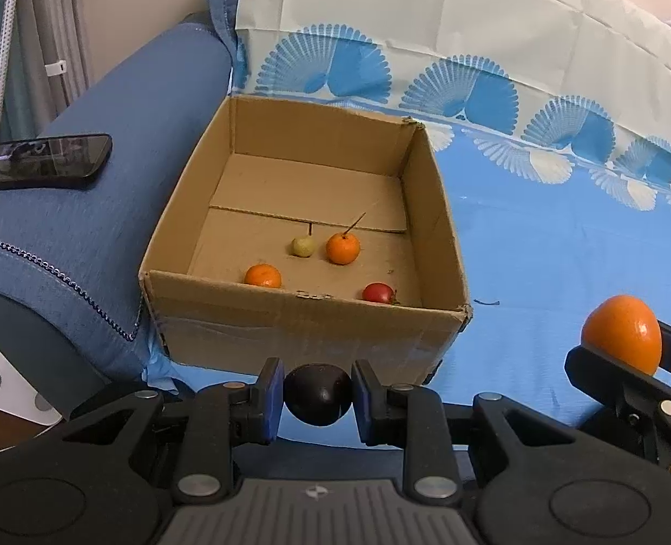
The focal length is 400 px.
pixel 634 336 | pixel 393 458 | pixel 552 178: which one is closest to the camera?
pixel 634 336

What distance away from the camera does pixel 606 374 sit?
117 millimetres

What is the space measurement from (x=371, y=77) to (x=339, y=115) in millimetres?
265

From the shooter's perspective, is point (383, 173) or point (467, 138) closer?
point (383, 173)

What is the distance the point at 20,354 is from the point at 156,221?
0.21 metres

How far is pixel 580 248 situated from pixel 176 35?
82.4 centimetres

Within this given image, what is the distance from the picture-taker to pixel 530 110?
30.16 inches

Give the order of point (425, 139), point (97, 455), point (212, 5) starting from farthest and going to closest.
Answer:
1. point (212, 5)
2. point (425, 139)
3. point (97, 455)

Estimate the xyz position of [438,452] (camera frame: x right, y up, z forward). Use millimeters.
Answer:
(20, -35, 72)

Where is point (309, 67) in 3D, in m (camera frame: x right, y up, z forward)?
(-0.049, 0.402, 0.716)

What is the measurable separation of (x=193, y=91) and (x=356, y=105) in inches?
14.00

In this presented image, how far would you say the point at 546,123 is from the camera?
78.1 cm

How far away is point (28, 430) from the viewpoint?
0.63 meters

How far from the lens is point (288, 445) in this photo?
35.5 centimetres

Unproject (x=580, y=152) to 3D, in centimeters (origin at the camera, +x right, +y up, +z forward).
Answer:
(59.7, 28.7, 81.4)

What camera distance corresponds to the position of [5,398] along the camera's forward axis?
65.9cm

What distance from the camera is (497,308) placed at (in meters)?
0.50

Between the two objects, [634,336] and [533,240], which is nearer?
[634,336]

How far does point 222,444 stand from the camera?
7.3 centimetres

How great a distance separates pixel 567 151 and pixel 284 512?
100.3 centimetres

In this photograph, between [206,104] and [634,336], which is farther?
[206,104]

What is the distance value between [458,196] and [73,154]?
56.2cm

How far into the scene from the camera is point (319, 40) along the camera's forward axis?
68.4 centimetres
